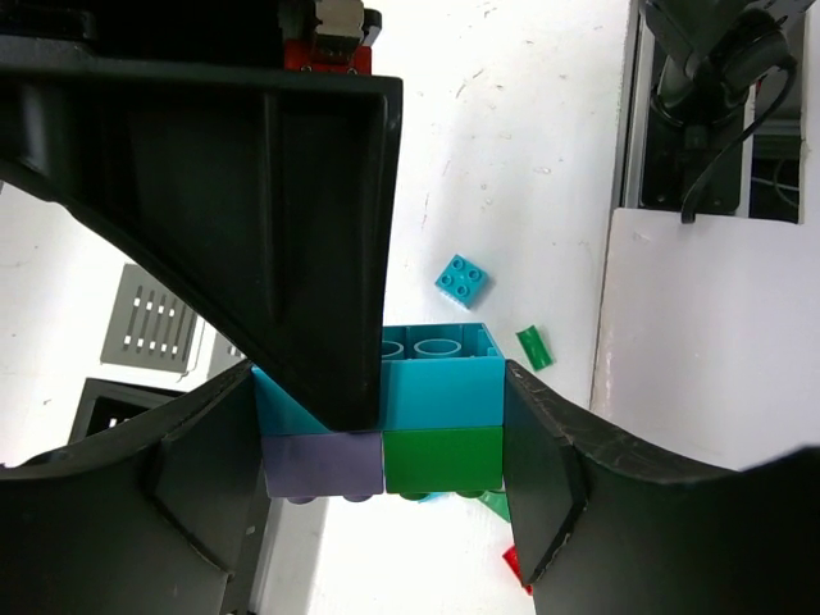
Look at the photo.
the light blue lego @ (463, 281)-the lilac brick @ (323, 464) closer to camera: The lilac brick.
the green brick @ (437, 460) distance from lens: 13.2 cm.
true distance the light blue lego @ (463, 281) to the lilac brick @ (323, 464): 29.7 cm.
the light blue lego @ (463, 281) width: 3.5 cm.
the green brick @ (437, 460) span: 3.1 cm.
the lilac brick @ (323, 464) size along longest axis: 3.1 cm.
